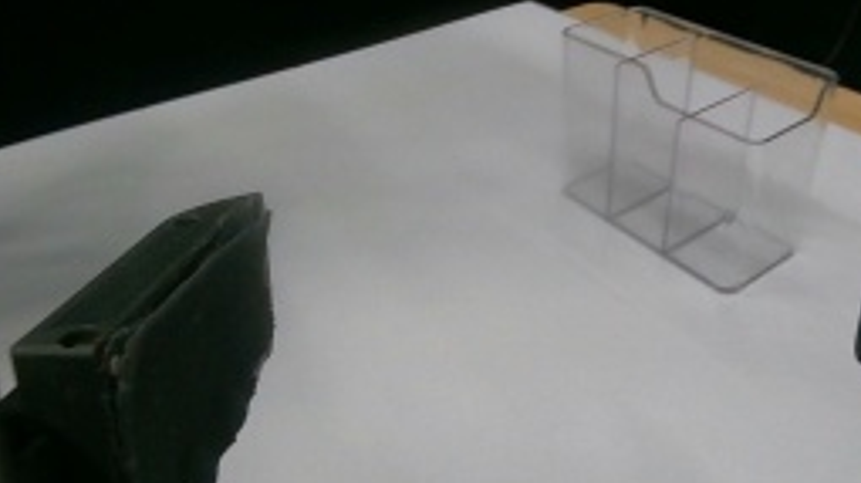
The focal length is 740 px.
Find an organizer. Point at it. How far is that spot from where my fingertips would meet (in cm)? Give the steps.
Where the fingertips would meet: pixel (549, 244), depth ≈ 11.2 cm
Organizer: pixel (693, 123), depth ≈ 33.6 cm
Forward = object depth - fingertip depth = 33.6 - 11.2 = 22.4 cm
Right of the fingertips ≈ 8.4 cm
Down from the fingertips ≈ -4.2 cm
Distance = sqrt(forward^2 + right^2 + down^2) = sqrt(22.4^2 + 8.4^2 + (-4.2)^2) = 24.3 cm
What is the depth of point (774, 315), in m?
0.348
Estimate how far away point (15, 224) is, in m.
0.438
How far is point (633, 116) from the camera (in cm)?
36.6
